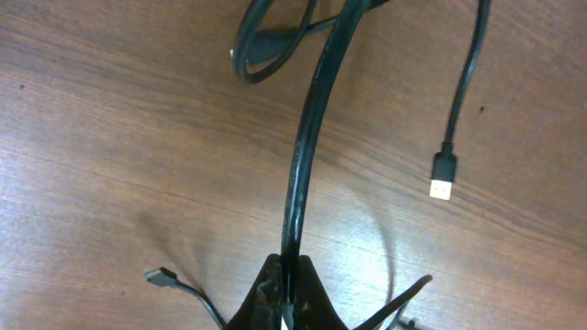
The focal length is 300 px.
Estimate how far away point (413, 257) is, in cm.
32.0
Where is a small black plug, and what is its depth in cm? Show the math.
Pixel: (160, 276)
Endpoints: (145, 277), (176, 277)
Size in the image = 176 - 145 = 31 px
True size: about 2.5 cm
Depth = focal length * true size / size in the image = 300 * 2.5 / 31 = 24.2 cm
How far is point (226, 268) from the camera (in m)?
0.281
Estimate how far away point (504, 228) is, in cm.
33.3
